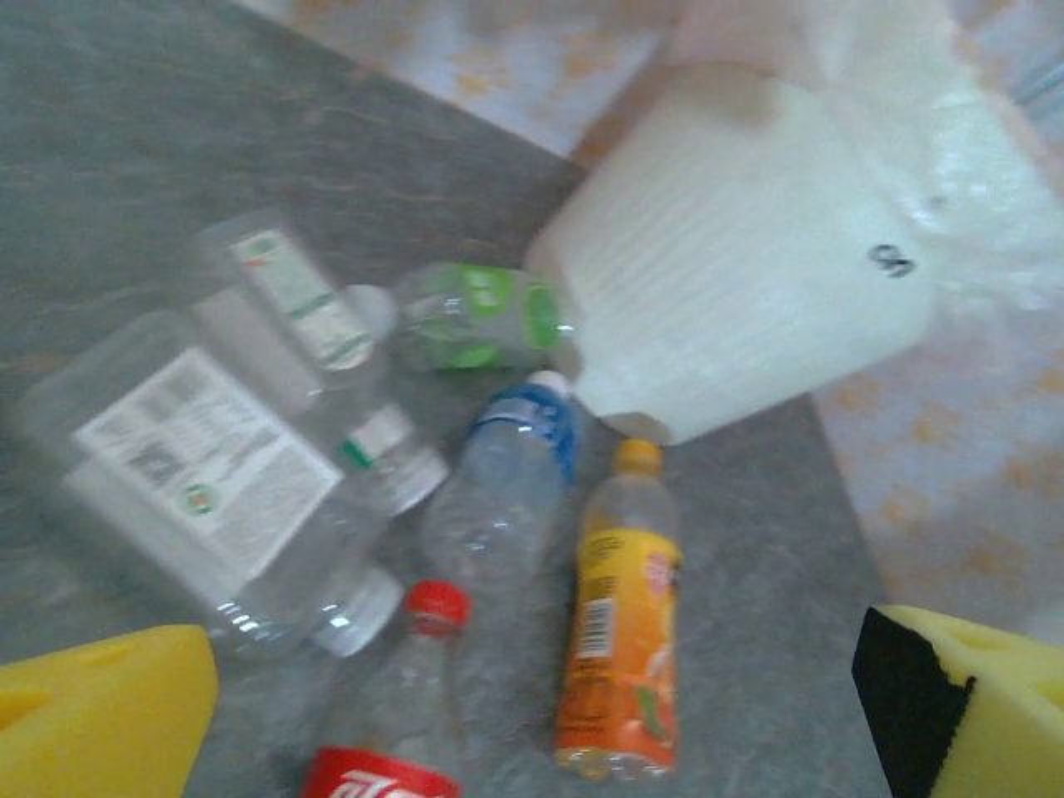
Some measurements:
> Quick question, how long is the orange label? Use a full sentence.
The longest measurement of the orange label is around 12.2 centimeters.
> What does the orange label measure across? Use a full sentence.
Side to side, the width of the orange label is about 5.4 centimeters.
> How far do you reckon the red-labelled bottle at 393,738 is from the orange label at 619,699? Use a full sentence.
The direct distance between the red-labelled bottle at 393,738 and the orange label at 619,699 works out to 12.3 centimeters.
